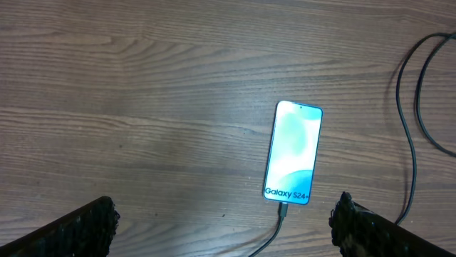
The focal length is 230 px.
If I wanted my jaws lined up with the phone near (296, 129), how far would I slide sideways?
a) 4.3in right
b) 4.3in left
a
Quick one: depth of the phone?
a) 14.6in
b) 9.1in
c) 5.7in
a
